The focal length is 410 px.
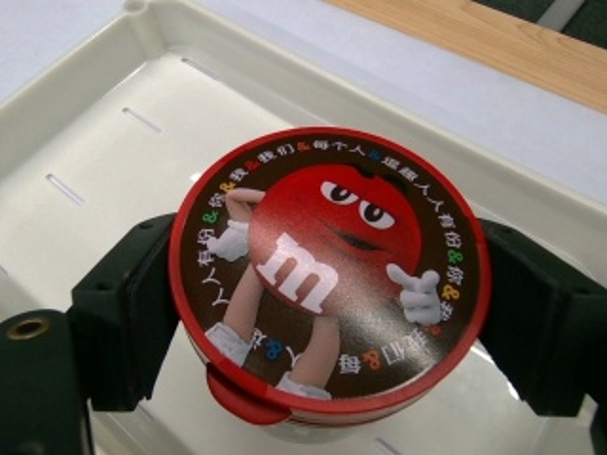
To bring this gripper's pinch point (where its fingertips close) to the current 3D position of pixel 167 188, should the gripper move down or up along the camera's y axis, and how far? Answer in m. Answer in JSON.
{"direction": "up", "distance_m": 0.031}

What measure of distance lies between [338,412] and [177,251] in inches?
1.78

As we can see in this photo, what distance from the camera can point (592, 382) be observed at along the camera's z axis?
0.074 meters

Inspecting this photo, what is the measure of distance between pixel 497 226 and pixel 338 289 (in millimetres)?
42

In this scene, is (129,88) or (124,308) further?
(129,88)

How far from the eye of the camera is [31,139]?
0.239m

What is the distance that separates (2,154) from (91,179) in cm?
5.2

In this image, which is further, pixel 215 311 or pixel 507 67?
pixel 507 67

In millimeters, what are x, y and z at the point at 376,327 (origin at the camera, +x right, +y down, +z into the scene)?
(14, 20, 81)

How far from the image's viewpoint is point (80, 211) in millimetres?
228

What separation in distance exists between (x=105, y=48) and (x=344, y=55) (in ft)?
0.508

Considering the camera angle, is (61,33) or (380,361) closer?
(380,361)

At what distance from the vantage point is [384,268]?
88mm

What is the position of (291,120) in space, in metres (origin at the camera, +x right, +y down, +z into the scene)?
(-0.008, -0.066, 0.255)

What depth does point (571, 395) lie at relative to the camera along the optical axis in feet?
0.250

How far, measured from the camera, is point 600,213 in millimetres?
184

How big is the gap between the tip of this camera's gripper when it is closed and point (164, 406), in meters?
0.122

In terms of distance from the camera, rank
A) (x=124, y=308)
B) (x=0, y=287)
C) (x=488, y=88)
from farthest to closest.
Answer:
(x=488, y=88)
(x=0, y=287)
(x=124, y=308)

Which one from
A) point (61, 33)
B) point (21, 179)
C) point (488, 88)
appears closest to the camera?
point (21, 179)

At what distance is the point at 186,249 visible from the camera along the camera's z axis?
0.087 m

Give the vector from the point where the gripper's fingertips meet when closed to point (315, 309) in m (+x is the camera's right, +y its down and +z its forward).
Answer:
(-0.001, 0.008, -0.031)

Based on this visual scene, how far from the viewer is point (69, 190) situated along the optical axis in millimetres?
234

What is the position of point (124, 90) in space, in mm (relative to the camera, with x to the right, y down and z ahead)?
(-120, -92, 267)

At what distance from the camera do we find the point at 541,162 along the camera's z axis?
0.243m

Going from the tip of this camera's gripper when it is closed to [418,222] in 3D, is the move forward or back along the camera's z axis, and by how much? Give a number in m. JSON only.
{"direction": "back", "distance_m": 0.019}

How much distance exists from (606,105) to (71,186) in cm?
34.9

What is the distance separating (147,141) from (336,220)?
0.194 metres
